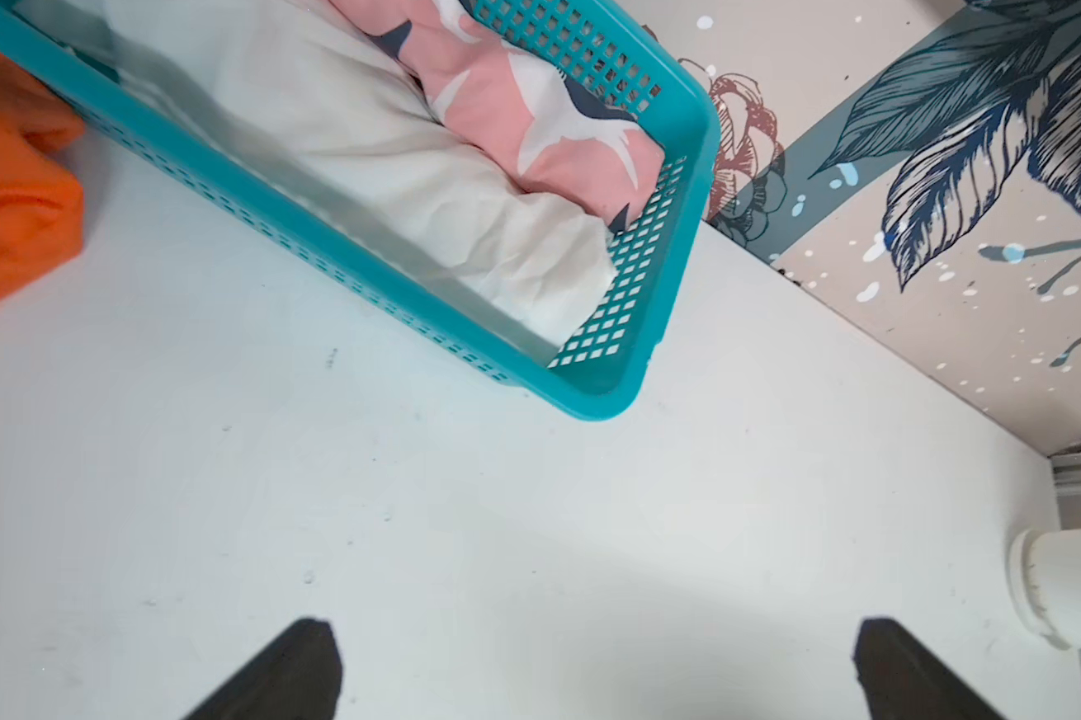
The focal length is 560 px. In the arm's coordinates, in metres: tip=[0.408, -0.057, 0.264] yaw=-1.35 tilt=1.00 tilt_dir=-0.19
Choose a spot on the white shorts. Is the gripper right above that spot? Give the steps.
White shorts: at (300, 101)
Spot straight below the gripper: (350, 604)
Offset right in the picture ≈ -0.073 m
Offset up in the picture ≈ 0.230 m
Picture right, in the arm's axes = (cos(yaw), sin(yaw)) = (cos(-1.35), sin(-1.35)) = (0.219, -0.976)
Picture up, in the arm's axes = (-sin(yaw), cos(yaw)) = (0.976, 0.219)
Move = offset right × picture right + offset up × picture up = -0.073 × (0.219, -0.976) + 0.230 × (0.976, 0.219) = (0.208, 0.122) m
Goal = tip + move = (0.408, -0.057) + (0.208, 0.122) = (0.616, 0.065) m
Length of the move = √(0.208² + 0.122²) = 0.241 m
Lined up (within 0.02 m)? 0.241 ≥ 0.02, so no
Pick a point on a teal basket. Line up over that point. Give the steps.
Teal basket: at (675, 204)
Spot straight below the gripper: (350, 604)
Offset right in the picture ≈ 0.146 m
Offset up in the picture ≈ 0.226 m
Picture right, in the arm's axes = (cos(yaw), sin(yaw)) = (cos(-1.35), sin(-1.35)) = (0.219, -0.976)
Picture up, in the arm's axes = (-sin(yaw), cos(yaw)) = (0.976, 0.219)
Move = offset right × picture right + offset up × picture up = 0.146 × (0.219, -0.976) + 0.226 × (0.976, 0.219) = (0.253, -0.093) m
Goal = tip + move = (0.408, -0.057) + (0.253, -0.093) = (0.661, -0.150) m
Length of the move = √(0.253² + (-0.093)²) = 0.270 m
Lined up before moving (within 0.02 m)? 0.270 ≥ 0.02, so no
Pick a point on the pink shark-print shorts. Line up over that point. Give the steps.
Pink shark-print shorts: at (497, 68)
Spot straight below the gripper: (350, 604)
Offset right in the picture ≈ 0.023 m
Offset up in the picture ≈ 0.286 m
Picture right, in the arm's axes = (cos(yaw), sin(yaw)) = (cos(-1.35), sin(-1.35)) = (0.219, -0.976)
Picture up, in the arm's axes = (-sin(yaw), cos(yaw)) = (0.976, 0.219)
Move = offset right × picture right + offset up × picture up = 0.023 × (0.219, -0.976) + 0.286 × (0.976, 0.219) = (0.284, 0.040) m
Goal = tip + move = (0.408, -0.057) + (0.284, 0.040) = (0.692, -0.017) m
Length of the move = √(0.284² + 0.040²) = 0.287 m
Lined up before moving (within 0.02 m)? 0.287 ≥ 0.02, so no
